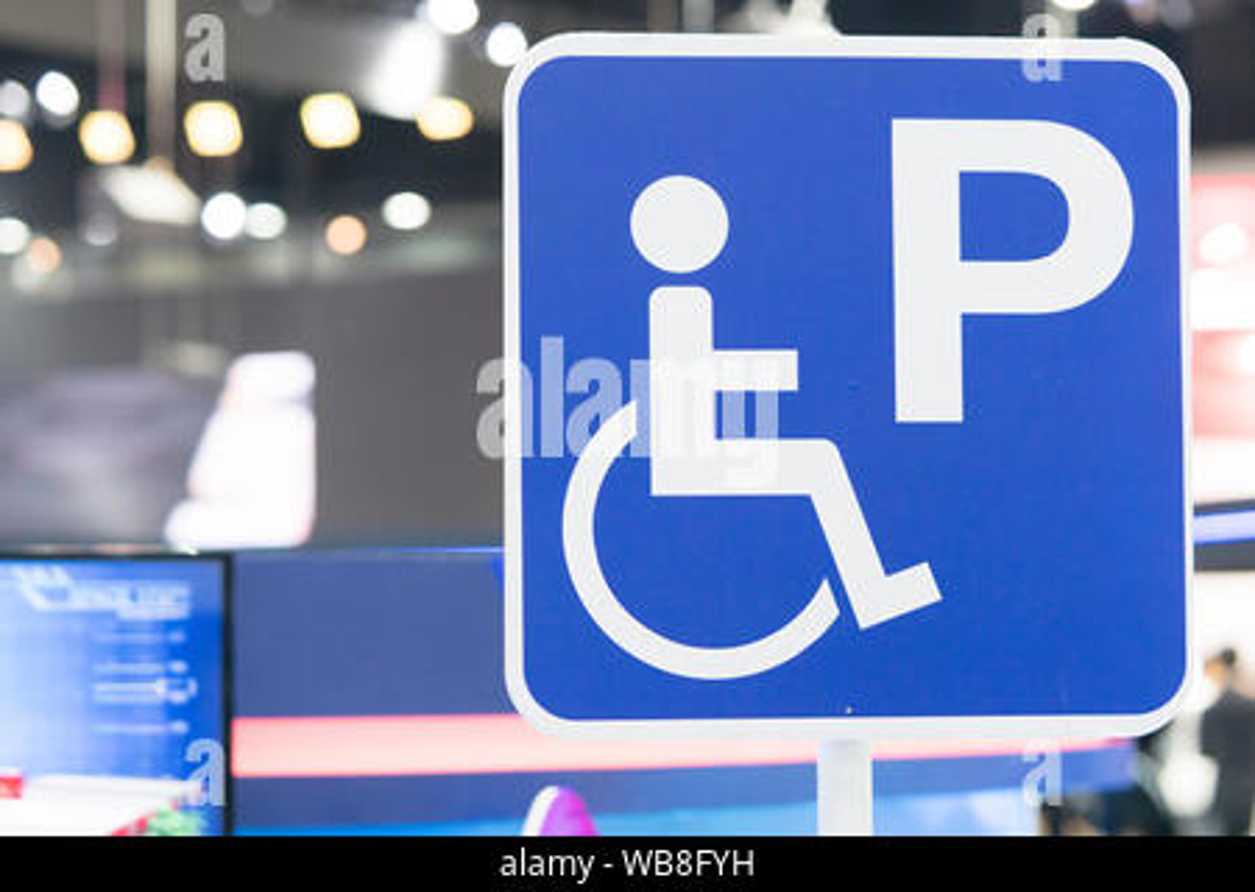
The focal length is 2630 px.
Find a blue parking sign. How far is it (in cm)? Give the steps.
Position in the image: (846, 383)
Edge pixels: (757, 37), (930, 728)
Size in pixels = sqrt((930 - 757)^2 + (728 - 37)^2) = 712 px
Physical size ≈ 45.5 cm
Distance from the camera = focal length * physical size / size in pixels = 2630 * 45.5 / 712 = 168.1 cm
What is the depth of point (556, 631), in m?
1.68
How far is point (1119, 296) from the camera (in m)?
1.68
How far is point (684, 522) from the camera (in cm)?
166.9
